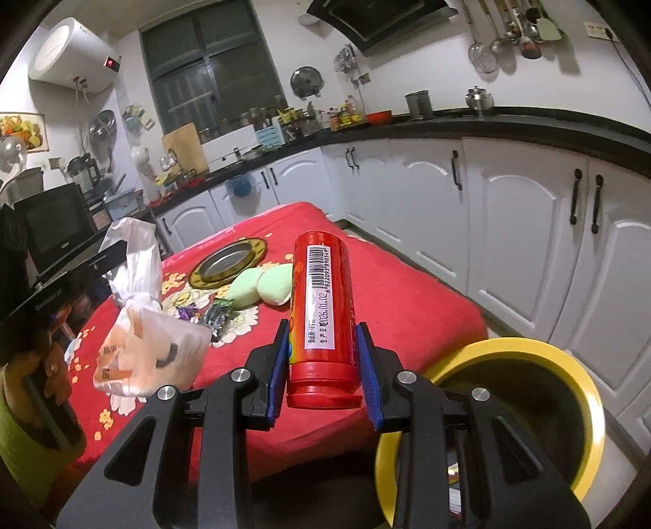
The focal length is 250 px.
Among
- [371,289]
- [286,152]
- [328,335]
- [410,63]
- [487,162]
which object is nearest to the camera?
[328,335]

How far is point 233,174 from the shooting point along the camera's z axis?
4.973 ft

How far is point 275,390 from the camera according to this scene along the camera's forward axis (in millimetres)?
76

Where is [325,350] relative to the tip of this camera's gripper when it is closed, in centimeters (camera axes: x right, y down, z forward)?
(0.0, -0.3, -3.2)

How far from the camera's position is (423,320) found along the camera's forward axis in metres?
0.27

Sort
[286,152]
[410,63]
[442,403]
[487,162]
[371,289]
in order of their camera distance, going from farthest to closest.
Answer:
[286,152], [410,63], [487,162], [371,289], [442,403]

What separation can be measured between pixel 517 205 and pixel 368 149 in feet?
2.61

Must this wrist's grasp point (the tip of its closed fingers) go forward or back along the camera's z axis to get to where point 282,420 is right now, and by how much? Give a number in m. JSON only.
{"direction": "forward", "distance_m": 0.078}

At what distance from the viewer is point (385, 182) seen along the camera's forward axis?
1.11m

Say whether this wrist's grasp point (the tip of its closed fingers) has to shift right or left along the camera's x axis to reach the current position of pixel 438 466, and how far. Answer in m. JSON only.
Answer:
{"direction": "right", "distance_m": 0.026}

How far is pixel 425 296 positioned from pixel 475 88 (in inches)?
42.37

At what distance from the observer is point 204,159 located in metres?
1.84

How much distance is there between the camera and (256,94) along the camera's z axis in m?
1.82

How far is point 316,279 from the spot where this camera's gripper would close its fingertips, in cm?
3.2

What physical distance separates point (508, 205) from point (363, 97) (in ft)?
5.67

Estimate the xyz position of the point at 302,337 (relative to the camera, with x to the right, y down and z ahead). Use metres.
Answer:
(-0.009, 0.029, 0.101)

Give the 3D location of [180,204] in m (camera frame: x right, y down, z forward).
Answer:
(-0.978, -0.429, 1.460)

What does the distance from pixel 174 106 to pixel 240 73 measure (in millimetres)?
698

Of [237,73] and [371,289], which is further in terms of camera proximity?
[237,73]

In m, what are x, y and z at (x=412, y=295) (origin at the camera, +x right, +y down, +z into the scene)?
(0.113, 0.036, 0.302)

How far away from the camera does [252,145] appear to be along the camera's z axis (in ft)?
6.38

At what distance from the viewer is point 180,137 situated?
166.4cm

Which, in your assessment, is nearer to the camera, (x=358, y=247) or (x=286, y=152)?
(x=358, y=247)

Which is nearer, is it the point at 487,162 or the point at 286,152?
the point at 487,162

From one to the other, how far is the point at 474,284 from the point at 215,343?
0.86 meters

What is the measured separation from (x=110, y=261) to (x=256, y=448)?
0.712 ft

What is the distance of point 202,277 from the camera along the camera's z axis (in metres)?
0.49
